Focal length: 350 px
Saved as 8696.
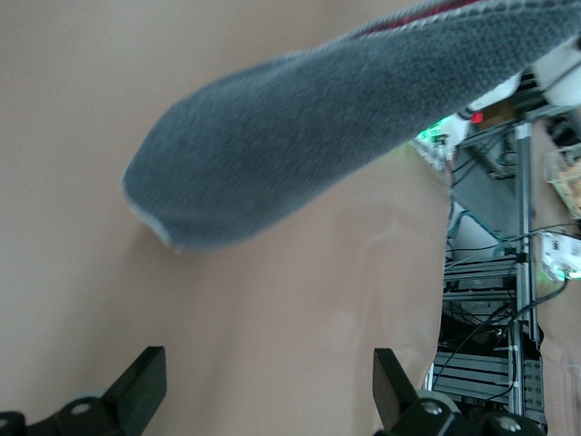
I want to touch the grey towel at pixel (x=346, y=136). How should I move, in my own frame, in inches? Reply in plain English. That's 1.6 in right, 4.3 in up and 2.1 in forward.
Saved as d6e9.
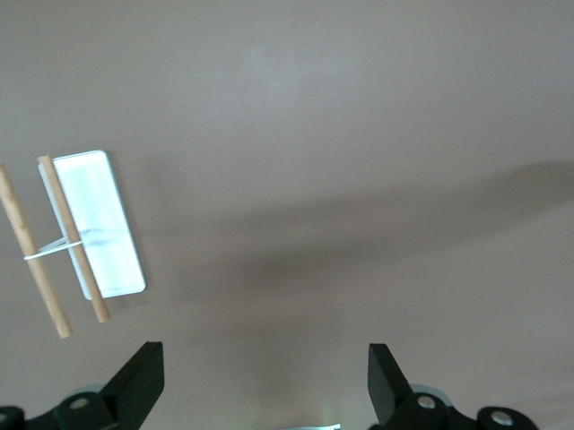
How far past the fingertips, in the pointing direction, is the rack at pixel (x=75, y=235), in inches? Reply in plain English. 11.6 in ahead.
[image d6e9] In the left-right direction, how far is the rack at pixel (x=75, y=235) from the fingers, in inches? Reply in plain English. 10.8 in left, approximately.
